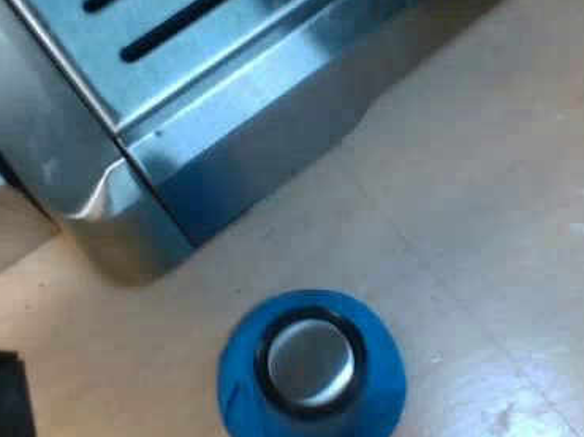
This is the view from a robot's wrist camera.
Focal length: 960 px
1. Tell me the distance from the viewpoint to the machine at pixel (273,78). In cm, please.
About 22.9 cm
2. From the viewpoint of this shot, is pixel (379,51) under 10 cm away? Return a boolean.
False
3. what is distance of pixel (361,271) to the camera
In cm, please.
About 27.4 cm
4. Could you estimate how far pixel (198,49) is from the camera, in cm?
About 22.7 cm
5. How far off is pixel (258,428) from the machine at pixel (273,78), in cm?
About 9.1 cm
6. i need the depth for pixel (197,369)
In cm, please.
About 26.9 cm
